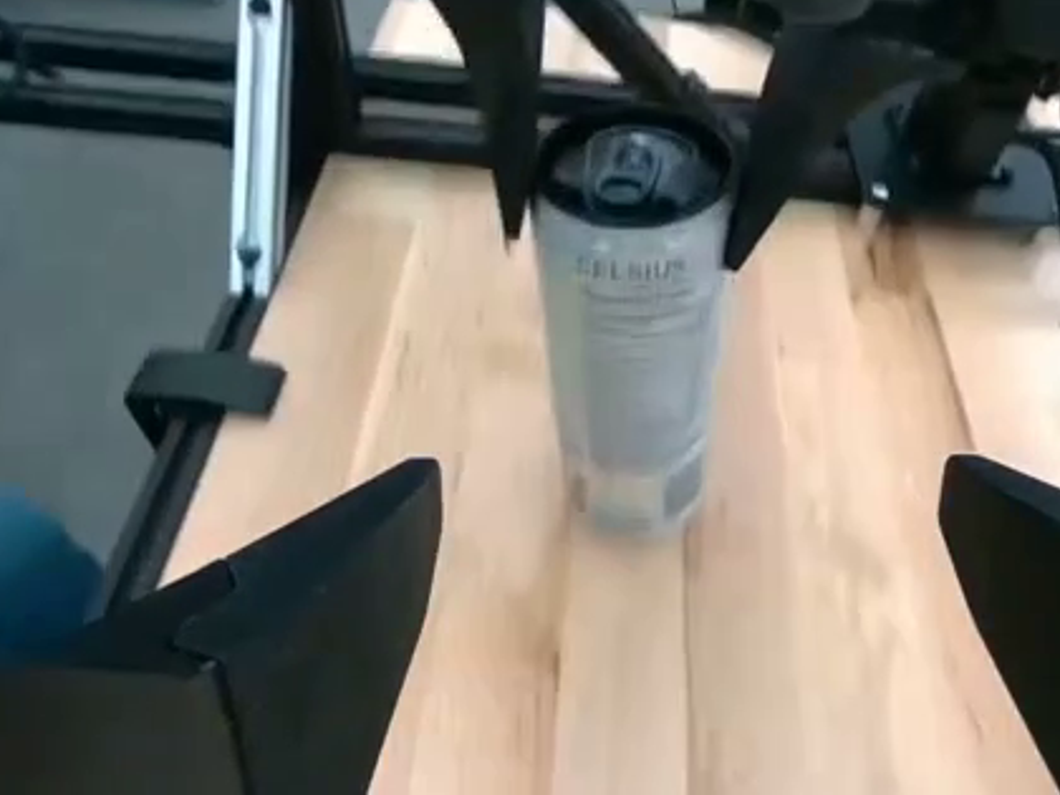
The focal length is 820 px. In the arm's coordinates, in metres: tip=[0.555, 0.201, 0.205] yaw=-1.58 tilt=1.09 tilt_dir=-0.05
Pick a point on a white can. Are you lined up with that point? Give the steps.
White can: at (637, 316)
Going straight down, the gripper lands: below the picture
Offset right in the picture ≈ -0.001 m
Offset up in the picture ≈ 0.095 m
Picture right, in the arm's axes = (cos(yaw), sin(yaw)) = (cos(-1.58), sin(-1.58)) = (-0.009, -1.000)
Picture up, in the arm's axes = (-sin(yaw), cos(yaw)) = (1.000, -0.009)
Move = offset right × picture right + offset up × picture up = -0.001 × (-0.009, -1.000) + 0.095 × (1.000, -0.009) = (0.095, 0.000) m
Target = tip + move = (0.555, 0.201) + (0.095, 0.000) = (0.650, 0.201) m
Distance to move = √(0.095² + 0.000²) = 0.095 m
Lined up (within 0.02 m)? 0.095 ≥ 0.02, so no
